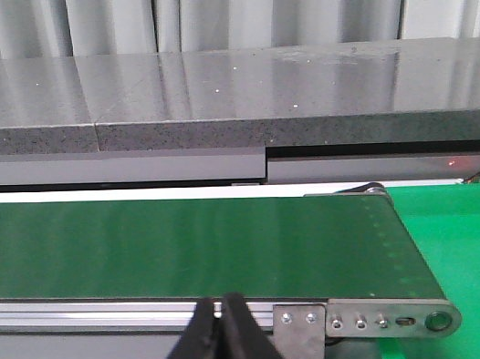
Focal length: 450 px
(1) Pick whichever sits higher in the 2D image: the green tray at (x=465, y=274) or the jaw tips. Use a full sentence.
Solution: The green tray at (x=465, y=274) is higher in the 2D image.
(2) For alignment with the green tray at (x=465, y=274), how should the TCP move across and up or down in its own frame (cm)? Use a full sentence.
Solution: In the tool frame, pointing the fingers straight at the green tray at (x=465, y=274) calls for a shift of 22.2 centimetres to the right and 13.0 centimetres down.
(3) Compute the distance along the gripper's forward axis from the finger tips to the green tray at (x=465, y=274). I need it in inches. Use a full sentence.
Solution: The forward distance from the fingertips along the tool axis to the green tray at (x=465, y=274) is 10.6 inches.
